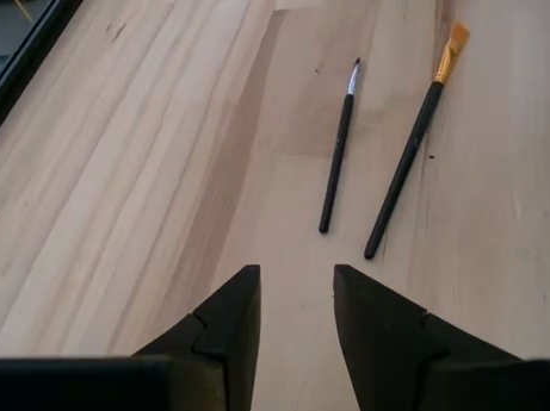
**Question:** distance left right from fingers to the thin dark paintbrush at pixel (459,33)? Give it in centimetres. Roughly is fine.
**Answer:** About 13 centimetres to the right, I think.

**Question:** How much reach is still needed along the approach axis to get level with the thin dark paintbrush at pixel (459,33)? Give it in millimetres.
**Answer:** 203 millimetres forward.

